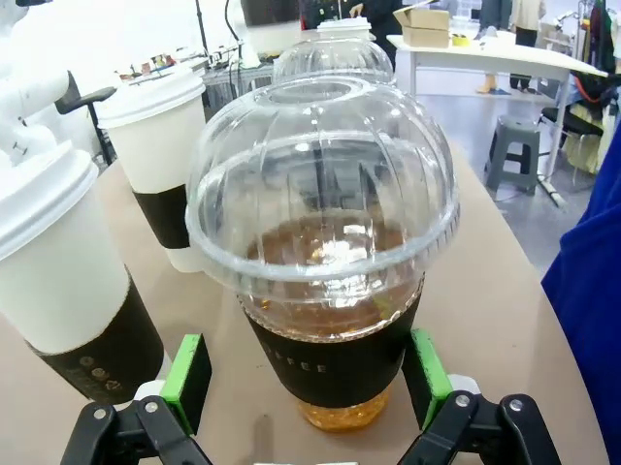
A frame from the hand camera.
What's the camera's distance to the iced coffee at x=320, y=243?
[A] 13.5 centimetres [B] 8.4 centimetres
B
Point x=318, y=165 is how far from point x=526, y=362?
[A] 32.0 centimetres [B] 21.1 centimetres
B
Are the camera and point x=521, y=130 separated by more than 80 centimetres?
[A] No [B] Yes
B
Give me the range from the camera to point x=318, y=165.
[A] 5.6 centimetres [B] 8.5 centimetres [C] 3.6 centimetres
B
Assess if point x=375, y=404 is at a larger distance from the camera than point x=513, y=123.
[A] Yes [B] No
B
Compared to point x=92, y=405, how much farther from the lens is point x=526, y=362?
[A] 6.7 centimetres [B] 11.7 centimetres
B
